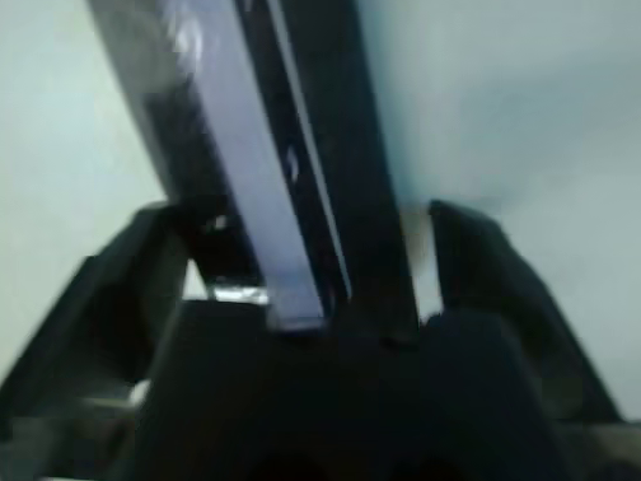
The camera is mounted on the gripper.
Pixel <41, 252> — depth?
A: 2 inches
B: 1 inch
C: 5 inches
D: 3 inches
C
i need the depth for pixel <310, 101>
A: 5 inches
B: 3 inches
B
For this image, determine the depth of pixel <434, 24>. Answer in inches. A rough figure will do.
4 inches.
